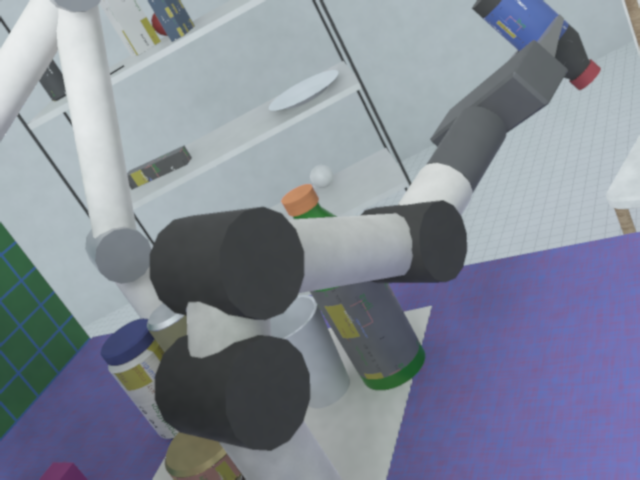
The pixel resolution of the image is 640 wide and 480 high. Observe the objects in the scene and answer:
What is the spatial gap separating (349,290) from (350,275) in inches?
4.87

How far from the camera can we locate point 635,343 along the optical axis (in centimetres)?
58.3

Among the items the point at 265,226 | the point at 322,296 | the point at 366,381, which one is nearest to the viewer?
the point at 265,226

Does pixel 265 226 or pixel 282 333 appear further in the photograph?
pixel 282 333

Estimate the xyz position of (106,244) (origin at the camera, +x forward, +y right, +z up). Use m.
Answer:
(0.815, -0.237, -0.005)

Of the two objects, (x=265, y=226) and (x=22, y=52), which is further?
(x=22, y=52)

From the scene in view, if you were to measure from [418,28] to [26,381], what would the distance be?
2.75m

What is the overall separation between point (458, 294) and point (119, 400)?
1.469ft

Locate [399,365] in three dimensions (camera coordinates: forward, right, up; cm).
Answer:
(66.8, 7.2, -11.4)

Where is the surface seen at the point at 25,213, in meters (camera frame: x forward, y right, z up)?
(3.519, -1.412, 0.127)

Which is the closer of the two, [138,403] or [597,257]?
[597,257]

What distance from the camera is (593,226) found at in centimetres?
237.6

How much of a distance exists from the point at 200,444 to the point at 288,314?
0.15 meters

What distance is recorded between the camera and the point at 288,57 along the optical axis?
336.8cm

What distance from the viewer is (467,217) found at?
9.273 feet

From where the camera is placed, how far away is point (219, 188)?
357.7 centimetres

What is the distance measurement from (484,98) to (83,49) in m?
0.42

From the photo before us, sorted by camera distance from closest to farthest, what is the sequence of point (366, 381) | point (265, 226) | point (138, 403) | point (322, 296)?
point (265, 226) < point (322, 296) < point (366, 381) < point (138, 403)

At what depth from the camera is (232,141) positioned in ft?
6.13

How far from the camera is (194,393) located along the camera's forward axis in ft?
1.37

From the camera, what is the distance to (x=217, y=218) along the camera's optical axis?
0.42m

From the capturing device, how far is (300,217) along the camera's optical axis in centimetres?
62.3

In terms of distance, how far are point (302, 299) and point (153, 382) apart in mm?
178
